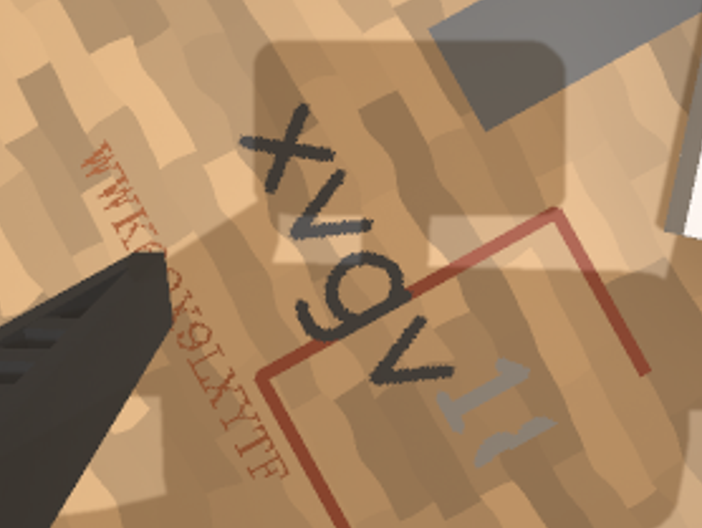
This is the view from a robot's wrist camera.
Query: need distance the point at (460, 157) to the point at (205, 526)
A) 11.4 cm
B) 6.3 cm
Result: A)
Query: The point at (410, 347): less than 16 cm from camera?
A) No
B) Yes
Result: A)
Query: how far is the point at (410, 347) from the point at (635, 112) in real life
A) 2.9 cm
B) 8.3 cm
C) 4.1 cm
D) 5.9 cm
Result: B)
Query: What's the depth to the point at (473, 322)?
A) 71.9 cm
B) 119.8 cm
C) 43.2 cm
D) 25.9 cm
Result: D)
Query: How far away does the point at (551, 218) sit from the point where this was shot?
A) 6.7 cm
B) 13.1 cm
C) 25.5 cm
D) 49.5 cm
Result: C)
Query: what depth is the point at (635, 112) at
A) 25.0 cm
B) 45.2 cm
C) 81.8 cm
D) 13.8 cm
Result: A)
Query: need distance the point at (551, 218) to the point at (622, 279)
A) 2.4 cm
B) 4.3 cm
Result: A)
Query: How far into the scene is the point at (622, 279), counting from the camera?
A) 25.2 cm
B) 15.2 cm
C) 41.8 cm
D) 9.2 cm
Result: A)
